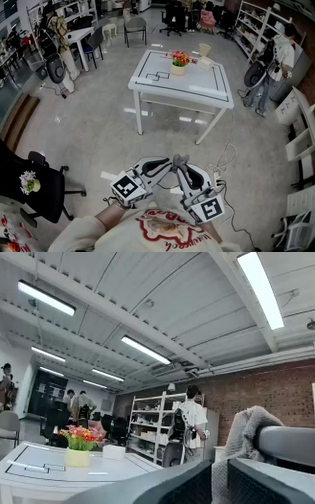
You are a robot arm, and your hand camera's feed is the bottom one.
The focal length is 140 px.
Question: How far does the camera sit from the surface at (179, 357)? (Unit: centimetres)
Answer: About 419.3 centimetres

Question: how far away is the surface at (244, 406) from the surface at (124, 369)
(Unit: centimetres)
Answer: About 471.8 centimetres

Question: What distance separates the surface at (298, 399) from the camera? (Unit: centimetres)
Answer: About 179.9 centimetres

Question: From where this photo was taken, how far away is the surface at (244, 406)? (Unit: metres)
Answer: About 2.746 metres

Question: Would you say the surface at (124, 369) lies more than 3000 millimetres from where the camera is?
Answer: Yes

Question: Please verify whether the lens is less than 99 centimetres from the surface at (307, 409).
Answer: No

